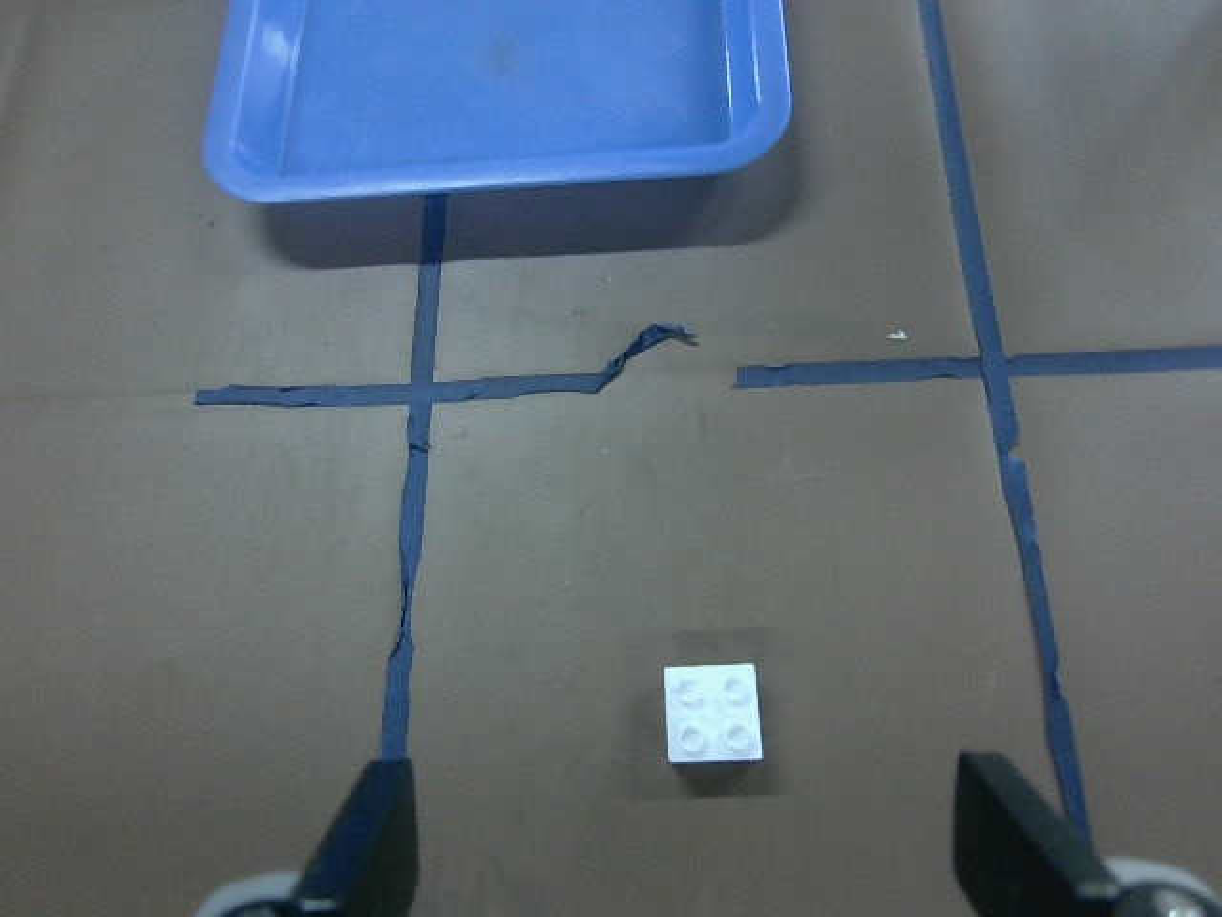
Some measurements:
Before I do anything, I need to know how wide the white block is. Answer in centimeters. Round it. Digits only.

3

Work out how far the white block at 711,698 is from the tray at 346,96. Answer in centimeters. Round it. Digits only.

34

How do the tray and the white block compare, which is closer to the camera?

white block

